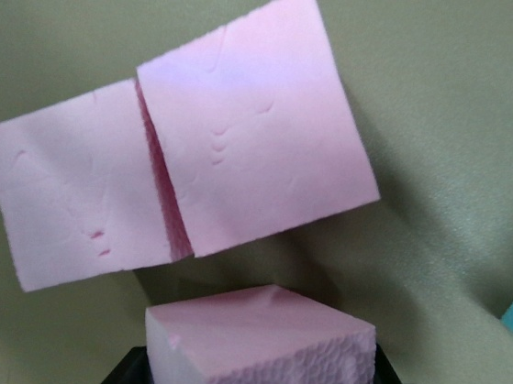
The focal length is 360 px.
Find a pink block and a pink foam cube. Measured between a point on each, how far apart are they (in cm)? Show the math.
Pink block: at (265, 156), depth ≈ 10.1 cm
Pink foam cube: at (72, 165), depth ≈ 11.8 cm
Offset in the image plane ≈ 6.6 cm
Depth offset = 11.8 - 10.1 = 1.7 cm
Distance = sqrt(offset in the image plane^2 + depth offset^2) = sqrt(6.6^2 + 1.7^2) = 6.8 cm
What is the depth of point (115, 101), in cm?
11.3
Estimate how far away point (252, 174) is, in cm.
10.3
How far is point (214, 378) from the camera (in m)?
0.091
